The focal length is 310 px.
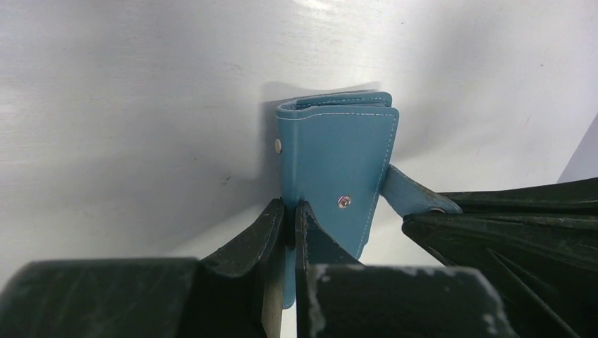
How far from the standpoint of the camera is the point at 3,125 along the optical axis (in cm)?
8.9

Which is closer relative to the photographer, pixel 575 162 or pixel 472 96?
pixel 472 96

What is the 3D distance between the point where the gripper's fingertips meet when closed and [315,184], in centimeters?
1.5

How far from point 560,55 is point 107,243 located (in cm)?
41.4

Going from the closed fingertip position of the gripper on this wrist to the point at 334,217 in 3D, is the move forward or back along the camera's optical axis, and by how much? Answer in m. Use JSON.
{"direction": "forward", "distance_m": 0.023}

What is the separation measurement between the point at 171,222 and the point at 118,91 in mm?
60

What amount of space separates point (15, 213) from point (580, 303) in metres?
0.209

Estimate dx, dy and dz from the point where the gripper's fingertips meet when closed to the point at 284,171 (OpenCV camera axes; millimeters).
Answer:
(-4, -17, -8)

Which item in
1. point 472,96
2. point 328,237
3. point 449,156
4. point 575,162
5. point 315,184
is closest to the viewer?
point 328,237

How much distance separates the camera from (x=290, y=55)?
13.3cm

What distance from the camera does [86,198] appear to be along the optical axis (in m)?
0.110

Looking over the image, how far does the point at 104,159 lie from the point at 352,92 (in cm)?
11.8

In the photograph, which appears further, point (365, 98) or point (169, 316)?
point (365, 98)

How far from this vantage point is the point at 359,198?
7.04 inches

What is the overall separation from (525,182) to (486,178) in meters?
0.157

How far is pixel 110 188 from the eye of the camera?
0.113m

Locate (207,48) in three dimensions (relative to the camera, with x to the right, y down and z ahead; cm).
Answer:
(-3.5, -4.6, 11.2)

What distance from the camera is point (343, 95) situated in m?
0.154

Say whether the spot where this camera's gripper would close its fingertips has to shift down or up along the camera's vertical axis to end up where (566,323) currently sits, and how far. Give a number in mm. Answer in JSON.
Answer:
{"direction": "down", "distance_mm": 45}

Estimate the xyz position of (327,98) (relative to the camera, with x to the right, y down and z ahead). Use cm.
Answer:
(1.2, -3.6, 14.8)

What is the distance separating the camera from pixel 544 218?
12.5 centimetres

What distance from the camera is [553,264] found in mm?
118

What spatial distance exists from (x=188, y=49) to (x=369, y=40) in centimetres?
9.1

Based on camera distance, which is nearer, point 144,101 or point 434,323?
point 434,323

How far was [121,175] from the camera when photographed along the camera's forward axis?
4.48 inches

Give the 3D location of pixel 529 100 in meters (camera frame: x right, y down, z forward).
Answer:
(0.234, -0.075, 0.313)

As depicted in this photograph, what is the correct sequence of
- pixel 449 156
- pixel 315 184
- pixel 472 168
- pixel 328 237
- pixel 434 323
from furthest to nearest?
pixel 472 168 → pixel 449 156 → pixel 315 184 → pixel 328 237 → pixel 434 323
